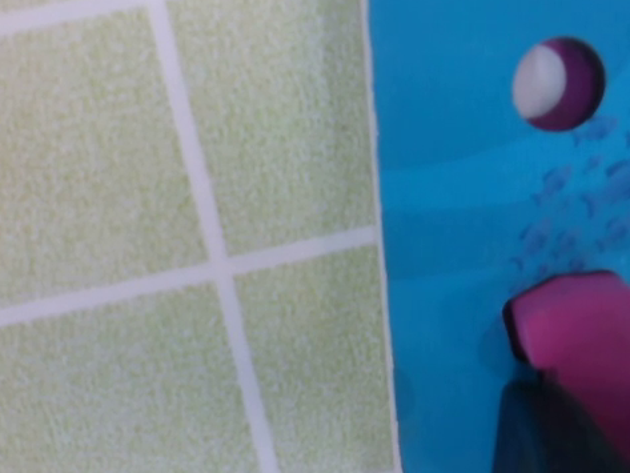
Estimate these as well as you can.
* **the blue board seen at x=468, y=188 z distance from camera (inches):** 4.6
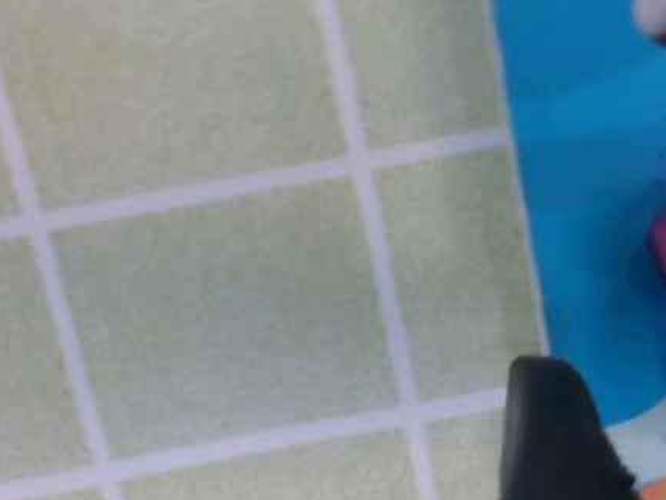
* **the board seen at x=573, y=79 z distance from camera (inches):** 5.1
